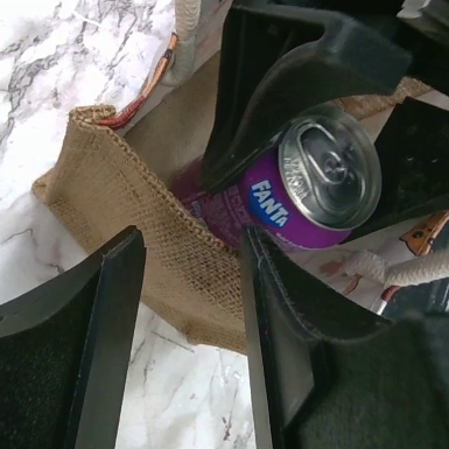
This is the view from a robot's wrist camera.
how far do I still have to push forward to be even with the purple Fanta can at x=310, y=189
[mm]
Around 31 mm forward.
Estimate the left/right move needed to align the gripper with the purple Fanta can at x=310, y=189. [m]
About 0.046 m to the right, I think.
